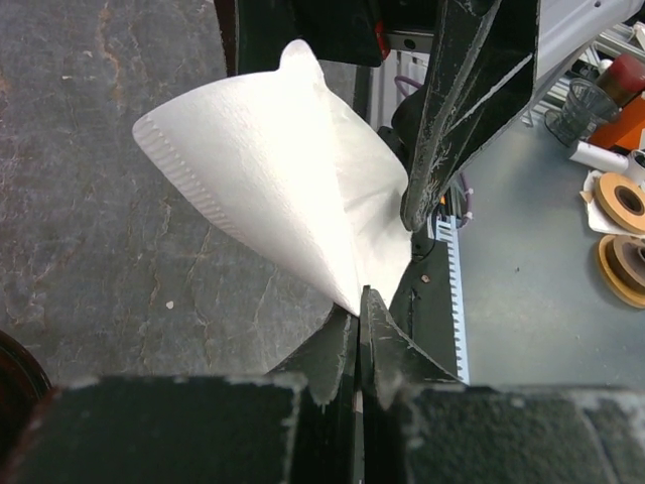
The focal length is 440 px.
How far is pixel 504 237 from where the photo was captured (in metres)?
0.575

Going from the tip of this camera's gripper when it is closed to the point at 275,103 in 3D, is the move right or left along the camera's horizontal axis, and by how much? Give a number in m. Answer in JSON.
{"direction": "left", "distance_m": 0.026}

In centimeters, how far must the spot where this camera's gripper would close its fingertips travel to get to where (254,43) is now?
12.1

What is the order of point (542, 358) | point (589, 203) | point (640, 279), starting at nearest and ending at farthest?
point (542, 358) < point (640, 279) < point (589, 203)

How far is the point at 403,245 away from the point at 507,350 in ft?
1.253

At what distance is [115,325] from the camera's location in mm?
379

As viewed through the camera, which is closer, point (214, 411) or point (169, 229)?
point (214, 411)

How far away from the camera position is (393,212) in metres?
0.164

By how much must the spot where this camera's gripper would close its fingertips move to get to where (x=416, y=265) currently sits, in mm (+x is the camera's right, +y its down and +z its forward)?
(97, 9, 352)

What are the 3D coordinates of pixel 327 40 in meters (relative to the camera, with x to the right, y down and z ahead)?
(0.003, -0.099, 0.215)

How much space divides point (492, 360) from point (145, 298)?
0.360 meters

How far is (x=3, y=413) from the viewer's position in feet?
0.577

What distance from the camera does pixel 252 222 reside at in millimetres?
118

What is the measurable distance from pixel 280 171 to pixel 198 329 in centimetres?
31.2

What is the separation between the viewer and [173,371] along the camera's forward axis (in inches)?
14.70

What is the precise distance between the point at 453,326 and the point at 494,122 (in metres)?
0.342

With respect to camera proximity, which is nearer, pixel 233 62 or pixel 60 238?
pixel 233 62

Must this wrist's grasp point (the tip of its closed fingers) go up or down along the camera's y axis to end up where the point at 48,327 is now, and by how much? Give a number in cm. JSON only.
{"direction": "down", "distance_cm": 4.9}

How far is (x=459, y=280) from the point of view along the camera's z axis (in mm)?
511

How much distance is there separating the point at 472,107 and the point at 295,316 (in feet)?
1.024

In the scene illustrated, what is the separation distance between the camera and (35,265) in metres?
0.386

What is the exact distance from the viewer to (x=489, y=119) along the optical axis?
0.173 meters

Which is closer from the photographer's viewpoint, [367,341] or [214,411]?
[214,411]

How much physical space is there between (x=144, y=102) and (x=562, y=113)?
0.665 metres

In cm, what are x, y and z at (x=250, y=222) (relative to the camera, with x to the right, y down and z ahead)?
(-1.9, -0.5, 11.8)

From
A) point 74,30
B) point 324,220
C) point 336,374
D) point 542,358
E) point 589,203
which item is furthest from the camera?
point 589,203

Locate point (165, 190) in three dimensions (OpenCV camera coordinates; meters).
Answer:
(-0.158, -0.053, 0.460)
